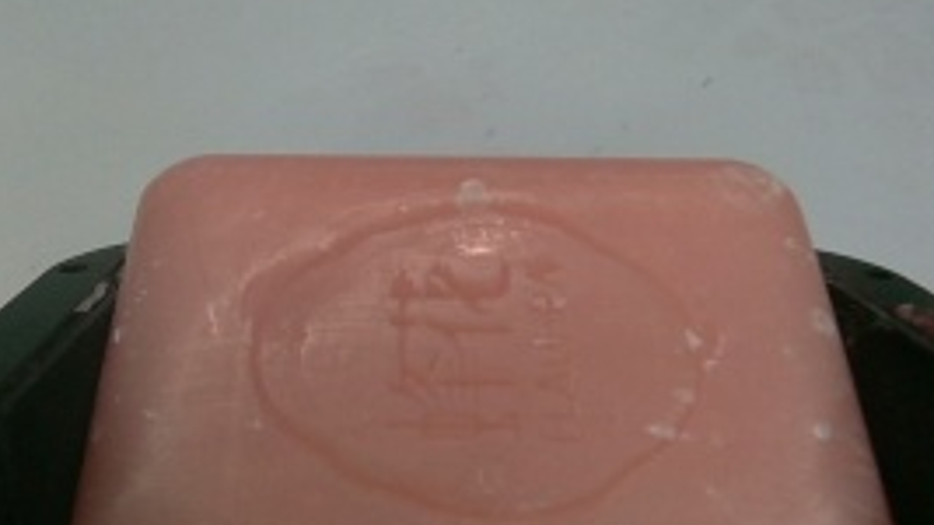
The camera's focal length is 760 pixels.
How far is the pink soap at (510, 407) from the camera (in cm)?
7.2
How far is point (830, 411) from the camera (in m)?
0.070
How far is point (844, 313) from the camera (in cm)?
8.0
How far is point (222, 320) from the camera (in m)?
0.073
